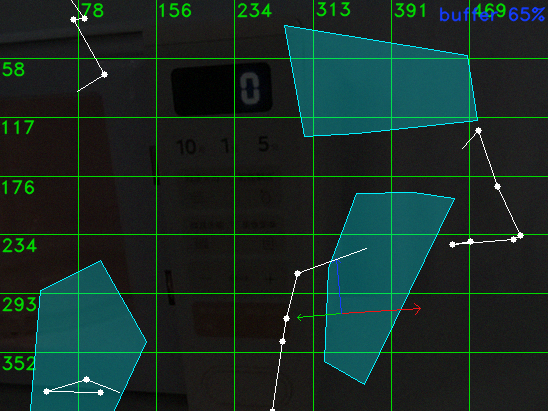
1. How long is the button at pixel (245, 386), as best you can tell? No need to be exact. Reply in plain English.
Roughly 6 cm.
